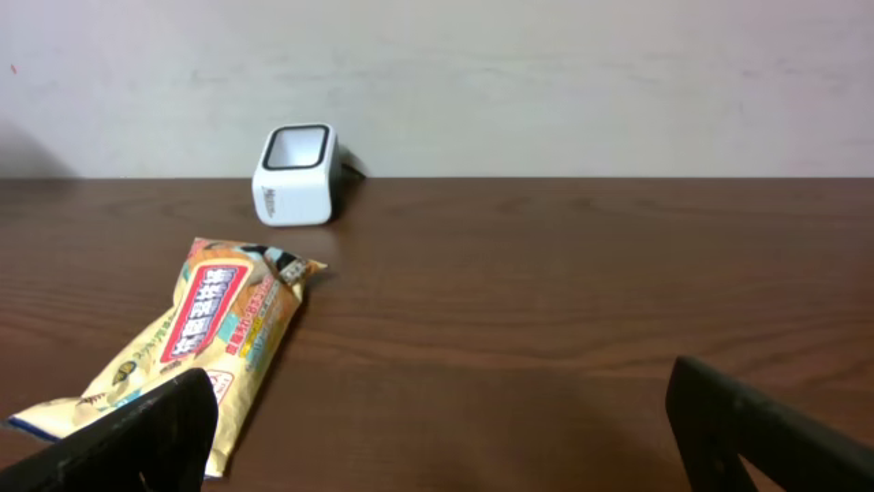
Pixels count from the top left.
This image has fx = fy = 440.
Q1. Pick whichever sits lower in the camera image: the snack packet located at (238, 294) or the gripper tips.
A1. The gripper tips

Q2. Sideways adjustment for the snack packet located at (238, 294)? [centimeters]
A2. Left by 14.6 centimeters

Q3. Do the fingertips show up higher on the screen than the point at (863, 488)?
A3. Yes

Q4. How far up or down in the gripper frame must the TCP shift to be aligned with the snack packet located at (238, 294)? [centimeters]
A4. Down by 9.9 centimeters

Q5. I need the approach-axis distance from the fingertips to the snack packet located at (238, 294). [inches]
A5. 8.3 inches

